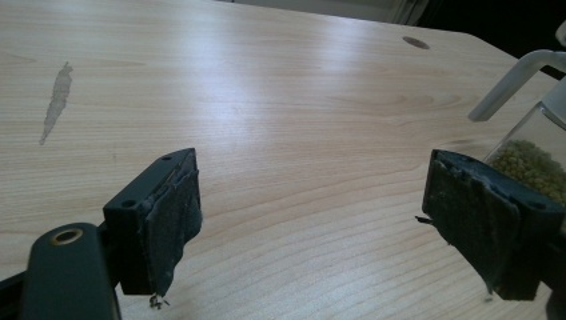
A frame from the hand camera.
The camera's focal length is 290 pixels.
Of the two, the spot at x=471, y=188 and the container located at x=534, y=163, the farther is the container located at x=534, y=163.
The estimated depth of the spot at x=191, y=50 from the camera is 10.7in.
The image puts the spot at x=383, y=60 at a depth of 15.1in.
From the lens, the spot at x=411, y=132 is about 10.1in away.
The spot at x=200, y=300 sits 4.5in from the camera.
